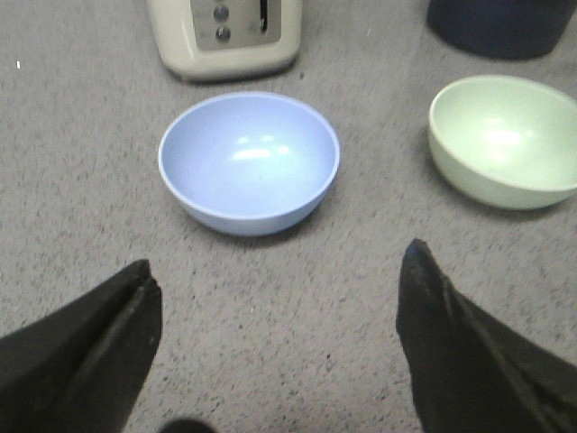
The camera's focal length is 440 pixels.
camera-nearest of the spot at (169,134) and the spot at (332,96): spot at (169,134)
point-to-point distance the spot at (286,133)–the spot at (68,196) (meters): 0.187
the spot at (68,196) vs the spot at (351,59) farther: spot at (351,59)
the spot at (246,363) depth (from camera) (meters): 0.284
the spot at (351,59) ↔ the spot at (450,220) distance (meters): 0.235
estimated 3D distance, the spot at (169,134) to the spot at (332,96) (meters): 0.190
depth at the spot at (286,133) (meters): 0.379
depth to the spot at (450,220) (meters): 0.358
